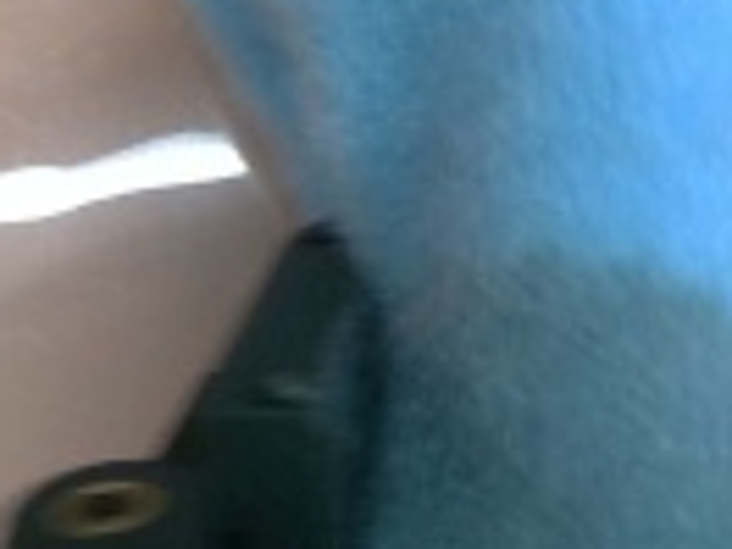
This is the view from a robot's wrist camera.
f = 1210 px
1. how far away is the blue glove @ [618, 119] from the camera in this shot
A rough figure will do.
83 mm
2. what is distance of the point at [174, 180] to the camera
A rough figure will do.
139 mm
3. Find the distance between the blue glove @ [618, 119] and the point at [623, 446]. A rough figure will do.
23 mm
